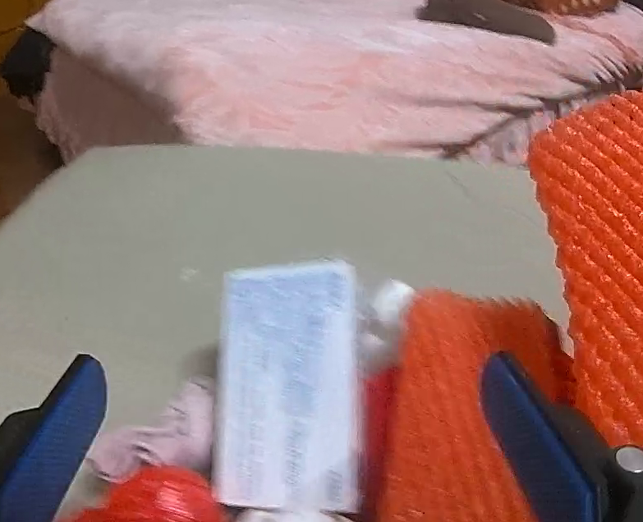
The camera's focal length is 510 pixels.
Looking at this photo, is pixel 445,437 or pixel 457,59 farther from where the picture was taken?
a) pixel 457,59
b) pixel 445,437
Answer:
a)
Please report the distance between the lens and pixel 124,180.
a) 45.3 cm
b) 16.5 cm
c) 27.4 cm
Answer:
a)
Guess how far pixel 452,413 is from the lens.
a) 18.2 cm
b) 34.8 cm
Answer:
a)
